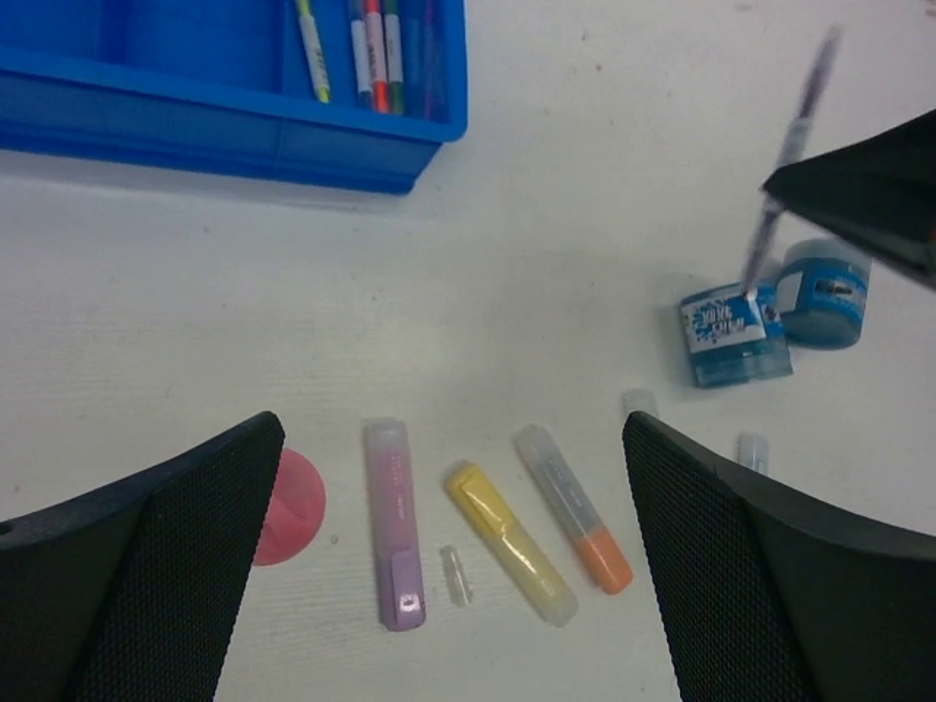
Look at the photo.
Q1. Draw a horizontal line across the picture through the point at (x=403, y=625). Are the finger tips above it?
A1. yes

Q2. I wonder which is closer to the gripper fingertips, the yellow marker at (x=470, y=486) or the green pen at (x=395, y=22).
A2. the yellow marker

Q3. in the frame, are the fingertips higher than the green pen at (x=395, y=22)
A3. no

